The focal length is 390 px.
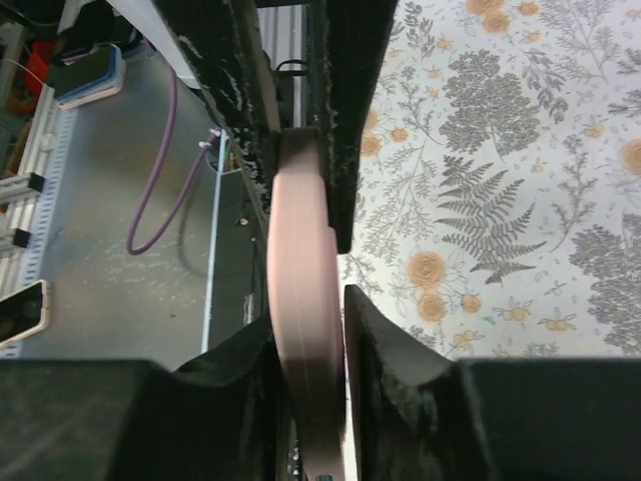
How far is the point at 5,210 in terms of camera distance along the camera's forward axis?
72.6 centimetres

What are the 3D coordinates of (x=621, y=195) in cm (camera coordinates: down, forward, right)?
(-4.8, 37.7, 28.9)

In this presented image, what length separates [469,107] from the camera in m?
0.462

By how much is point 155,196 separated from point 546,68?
0.548 meters

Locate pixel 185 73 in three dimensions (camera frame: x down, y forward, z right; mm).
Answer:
(-175, 398, -142)

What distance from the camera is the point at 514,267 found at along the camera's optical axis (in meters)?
0.391

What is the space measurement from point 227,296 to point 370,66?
445 millimetres

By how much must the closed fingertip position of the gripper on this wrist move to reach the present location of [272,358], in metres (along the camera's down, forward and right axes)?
(0.006, -0.063, -0.010)

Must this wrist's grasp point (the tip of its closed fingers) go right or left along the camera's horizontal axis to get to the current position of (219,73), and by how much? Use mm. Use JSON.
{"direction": "left", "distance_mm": 19}

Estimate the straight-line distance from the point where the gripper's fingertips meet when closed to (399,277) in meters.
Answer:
0.291

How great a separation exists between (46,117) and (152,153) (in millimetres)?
327

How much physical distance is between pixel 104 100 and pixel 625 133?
2.630ft

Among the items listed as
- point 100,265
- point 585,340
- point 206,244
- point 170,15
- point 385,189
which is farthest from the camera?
point 100,265

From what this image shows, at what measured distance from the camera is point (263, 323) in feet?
0.339

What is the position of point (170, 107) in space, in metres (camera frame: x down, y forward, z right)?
(-0.227, 0.647, -0.255)

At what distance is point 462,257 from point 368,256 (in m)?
0.102

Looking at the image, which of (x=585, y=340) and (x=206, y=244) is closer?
(x=585, y=340)

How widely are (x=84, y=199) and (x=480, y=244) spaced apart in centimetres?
61.8

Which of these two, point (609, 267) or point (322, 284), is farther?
point (609, 267)

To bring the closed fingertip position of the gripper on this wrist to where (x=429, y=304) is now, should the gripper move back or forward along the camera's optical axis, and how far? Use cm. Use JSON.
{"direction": "forward", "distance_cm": 25.9}

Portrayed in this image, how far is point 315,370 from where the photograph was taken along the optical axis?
87mm

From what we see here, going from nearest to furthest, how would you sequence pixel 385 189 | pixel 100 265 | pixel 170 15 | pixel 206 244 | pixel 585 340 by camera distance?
pixel 170 15 < pixel 585 340 < pixel 385 189 < pixel 206 244 < pixel 100 265

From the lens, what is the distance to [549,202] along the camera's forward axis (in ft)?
1.306

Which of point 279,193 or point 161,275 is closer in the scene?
point 279,193

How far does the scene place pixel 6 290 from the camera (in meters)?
0.647

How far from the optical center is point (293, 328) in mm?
79

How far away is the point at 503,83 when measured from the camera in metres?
0.457
